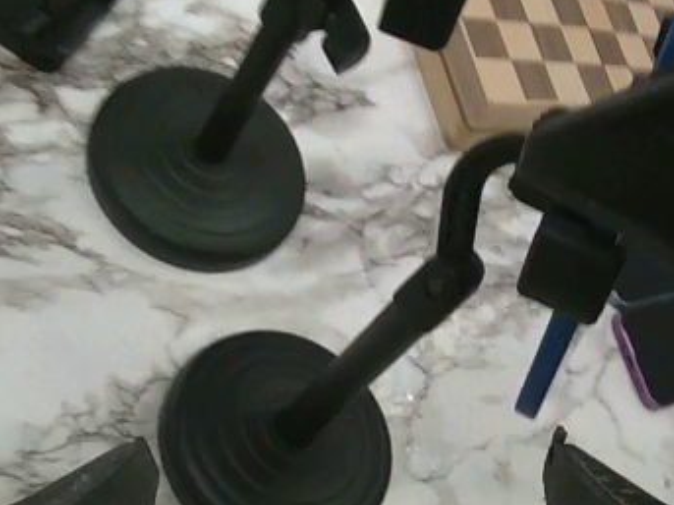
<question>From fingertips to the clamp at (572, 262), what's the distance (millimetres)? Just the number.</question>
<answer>80</answer>
